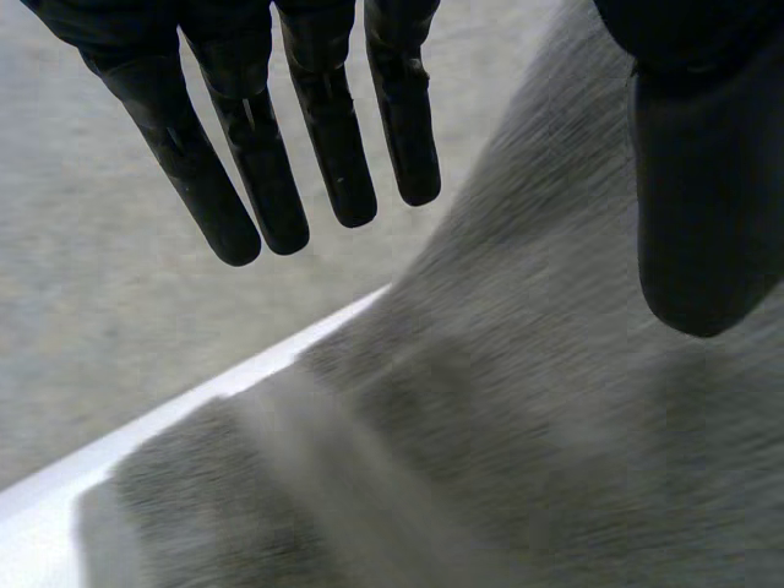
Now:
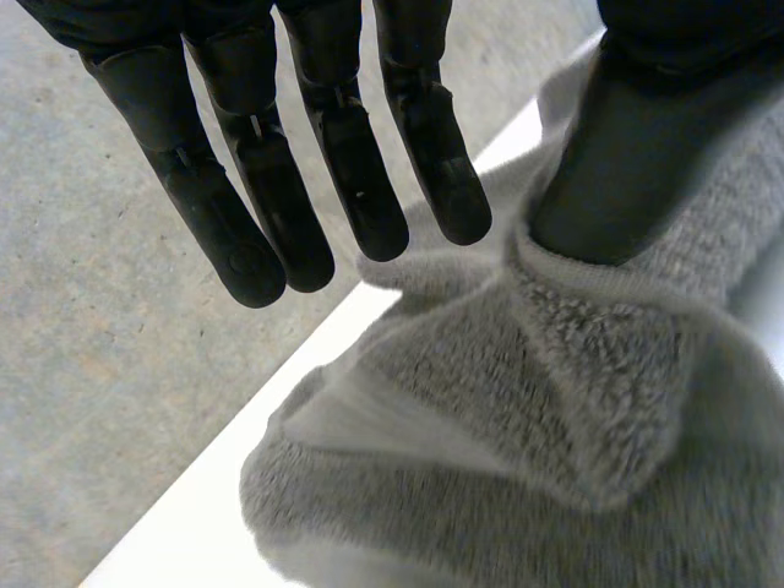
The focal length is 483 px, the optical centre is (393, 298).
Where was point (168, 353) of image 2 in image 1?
[66, 345]
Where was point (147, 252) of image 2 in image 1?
[83, 237]
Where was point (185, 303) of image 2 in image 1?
[104, 299]
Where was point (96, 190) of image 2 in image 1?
[53, 161]
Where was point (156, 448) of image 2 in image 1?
[12, 440]
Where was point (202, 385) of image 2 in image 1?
[90, 388]
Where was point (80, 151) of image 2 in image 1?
[52, 118]
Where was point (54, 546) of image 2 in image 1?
out of view
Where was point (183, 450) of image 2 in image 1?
[42, 450]
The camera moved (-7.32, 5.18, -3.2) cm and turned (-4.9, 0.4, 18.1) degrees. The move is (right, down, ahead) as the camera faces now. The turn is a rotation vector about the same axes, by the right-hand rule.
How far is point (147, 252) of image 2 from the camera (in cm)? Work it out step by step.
In image 1: (83, 237)
Lens distortion: small
Without the rotation = (83, 237) rotated by (4.9, -0.4, -18.1) degrees = (66, 296)
Shift in x = 66 − 147 = -81 px
Pixels from centre = 66 − 393 = -327 px
Depth = (focal length × move right − pixels from centre × move ahead) / shift = (483 × (-7.32) − (-327) × (-3.2)) / (-81) = (-3535.56 − 1046.4) / (-81) = -4581.96 / (-81) = 56.6 cm
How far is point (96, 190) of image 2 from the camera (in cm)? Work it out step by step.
In image 1: (53, 161)
Lens distortion: small
Without the rotation = (53, 161) rotated by (4.9, -0.4, -18.1) degrees = (9, 232)
Shift in x = 9 − 96 = -87 px
Pixels from centre = 9 − 393 = -384 px
Depth = (focal length × move right − pixels from centre × move ahead) / shift = (483 × (-7.32) − (-384) × (-3.2)) / (-87) = (-3535.56 − 1228.8) / (-87) = -4764.36 / (-87) = 54.8 cm
